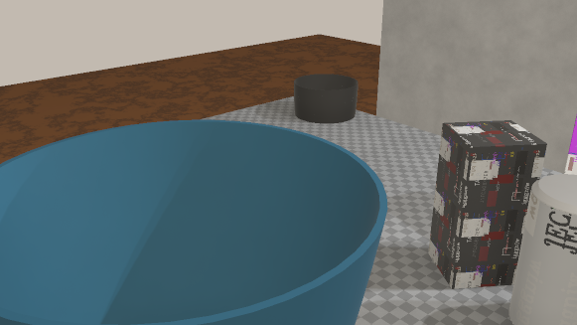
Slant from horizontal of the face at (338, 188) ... 80°
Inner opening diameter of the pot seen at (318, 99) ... 4.2 inches
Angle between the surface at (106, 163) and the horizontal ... 80°
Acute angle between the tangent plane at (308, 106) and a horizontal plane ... 87°
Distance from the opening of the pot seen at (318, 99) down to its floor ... 2.0 inches
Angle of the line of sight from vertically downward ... 67°
